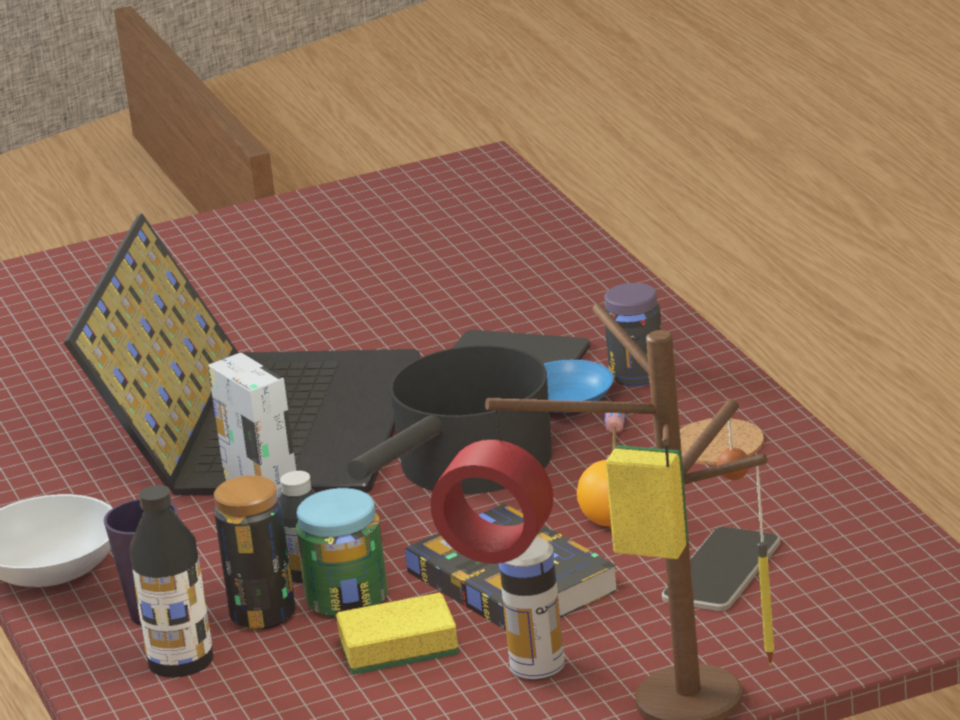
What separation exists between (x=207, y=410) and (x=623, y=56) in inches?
120.46

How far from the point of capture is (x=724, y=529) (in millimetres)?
3550

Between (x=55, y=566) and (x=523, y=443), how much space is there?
516 millimetres

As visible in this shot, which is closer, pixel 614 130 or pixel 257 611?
pixel 257 611

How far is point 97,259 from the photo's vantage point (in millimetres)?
4344

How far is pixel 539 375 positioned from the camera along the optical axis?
375.1 centimetres

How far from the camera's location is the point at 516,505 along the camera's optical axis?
365.7 centimetres

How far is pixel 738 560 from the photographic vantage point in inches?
137.41

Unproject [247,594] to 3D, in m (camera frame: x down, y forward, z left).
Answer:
(0.234, 3.451, 0.232)

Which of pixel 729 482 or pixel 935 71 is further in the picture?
pixel 935 71

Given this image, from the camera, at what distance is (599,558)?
3.479 meters

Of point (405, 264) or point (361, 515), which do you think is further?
point (405, 264)

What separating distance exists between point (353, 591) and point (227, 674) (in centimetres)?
15.6

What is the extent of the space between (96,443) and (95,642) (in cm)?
44.5

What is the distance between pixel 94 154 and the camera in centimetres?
663.5

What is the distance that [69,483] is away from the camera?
3802 millimetres

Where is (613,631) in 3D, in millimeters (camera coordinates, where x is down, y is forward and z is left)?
(267, 3405, -131)
